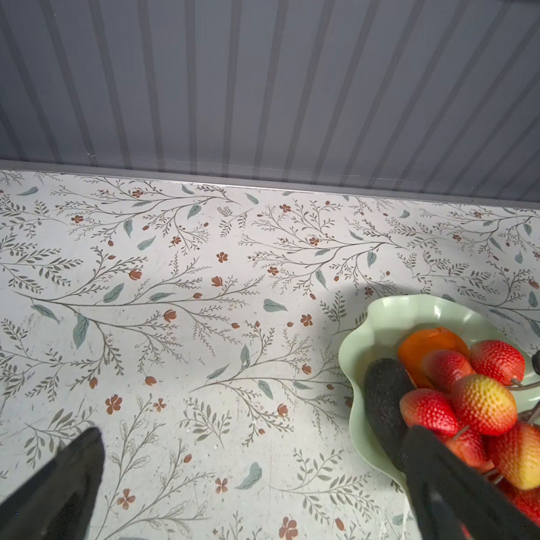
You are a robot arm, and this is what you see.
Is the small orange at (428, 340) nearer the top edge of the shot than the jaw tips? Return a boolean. true
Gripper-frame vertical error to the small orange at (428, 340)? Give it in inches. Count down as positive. 4.9
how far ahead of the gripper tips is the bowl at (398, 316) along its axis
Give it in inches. 8.5
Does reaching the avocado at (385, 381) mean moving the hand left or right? right
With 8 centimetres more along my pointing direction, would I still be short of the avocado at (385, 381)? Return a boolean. true
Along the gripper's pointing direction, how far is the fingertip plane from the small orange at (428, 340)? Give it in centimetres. 20.0
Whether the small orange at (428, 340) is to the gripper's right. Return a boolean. true
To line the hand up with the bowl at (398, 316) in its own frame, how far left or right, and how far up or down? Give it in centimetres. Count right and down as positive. (16.5, 10.7)
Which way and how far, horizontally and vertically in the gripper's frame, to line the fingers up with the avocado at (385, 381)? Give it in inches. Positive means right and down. (4.8, 4.7)
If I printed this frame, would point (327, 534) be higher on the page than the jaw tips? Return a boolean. false
